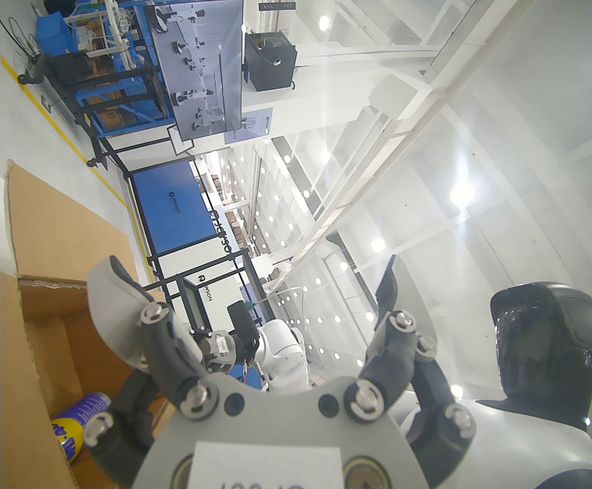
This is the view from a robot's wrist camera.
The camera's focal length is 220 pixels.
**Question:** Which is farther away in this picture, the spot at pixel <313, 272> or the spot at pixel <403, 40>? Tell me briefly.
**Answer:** the spot at pixel <313, 272>

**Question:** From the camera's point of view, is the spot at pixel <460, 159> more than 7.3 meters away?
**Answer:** nope

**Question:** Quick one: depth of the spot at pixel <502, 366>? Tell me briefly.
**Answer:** The camera is 0.4 meters from the spot at pixel <502, 366>.

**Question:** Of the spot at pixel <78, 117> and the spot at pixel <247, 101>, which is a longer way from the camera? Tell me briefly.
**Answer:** The spot at pixel <247, 101> is the more distant one.

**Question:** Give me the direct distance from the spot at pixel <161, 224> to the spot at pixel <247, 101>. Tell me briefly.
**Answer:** Estimated: 2.2 meters.

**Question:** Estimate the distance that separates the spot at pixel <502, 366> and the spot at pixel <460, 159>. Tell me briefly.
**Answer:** Looks like 5.1 meters.

